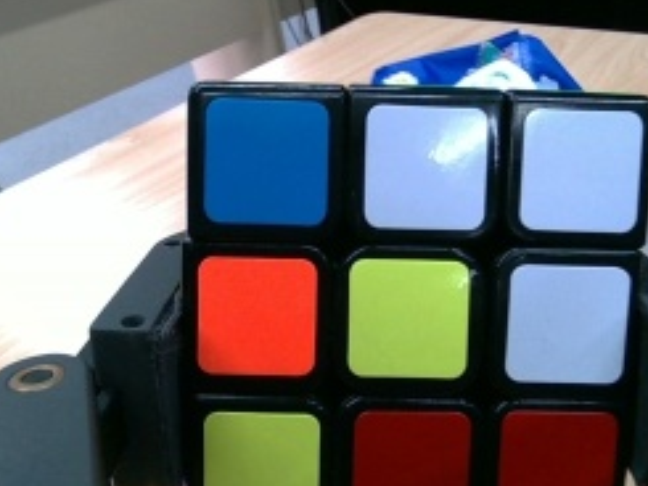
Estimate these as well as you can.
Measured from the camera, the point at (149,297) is 8 cm away.
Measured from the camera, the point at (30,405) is 6 cm away.
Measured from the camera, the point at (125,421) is 7 cm away.
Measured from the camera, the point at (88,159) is 47 cm away.
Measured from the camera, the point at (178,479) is 8 cm away.
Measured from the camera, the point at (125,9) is 158 cm away.
